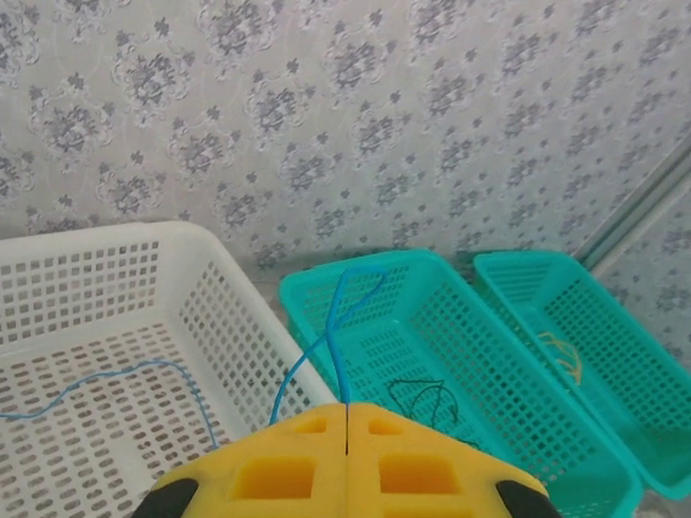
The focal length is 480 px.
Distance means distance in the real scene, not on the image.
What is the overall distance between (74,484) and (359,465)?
1.275 feet

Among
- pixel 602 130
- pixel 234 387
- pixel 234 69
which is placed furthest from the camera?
pixel 602 130

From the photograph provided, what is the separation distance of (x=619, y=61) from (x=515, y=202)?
0.210m

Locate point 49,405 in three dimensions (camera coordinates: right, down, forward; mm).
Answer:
(-246, 122, 391)

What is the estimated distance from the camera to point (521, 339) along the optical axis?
1.969ft

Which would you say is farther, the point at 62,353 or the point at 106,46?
the point at 62,353

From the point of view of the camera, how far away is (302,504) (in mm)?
59

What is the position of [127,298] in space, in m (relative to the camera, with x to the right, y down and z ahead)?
(-0.217, 0.039, 0.470)

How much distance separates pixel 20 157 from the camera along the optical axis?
0.422 m

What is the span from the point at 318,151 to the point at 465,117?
0.174 meters

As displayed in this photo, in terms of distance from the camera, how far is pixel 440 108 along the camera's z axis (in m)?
0.523

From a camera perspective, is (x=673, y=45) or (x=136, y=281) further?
(x=673, y=45)

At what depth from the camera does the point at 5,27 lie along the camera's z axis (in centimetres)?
35.1

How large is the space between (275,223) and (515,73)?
317 mm

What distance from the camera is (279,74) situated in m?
0.441

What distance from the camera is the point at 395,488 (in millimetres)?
72

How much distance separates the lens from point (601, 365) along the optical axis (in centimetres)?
75.0

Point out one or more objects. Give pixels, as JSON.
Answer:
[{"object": "blue cable", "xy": [336, 325]}, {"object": "blue strand", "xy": [69, 388]}]
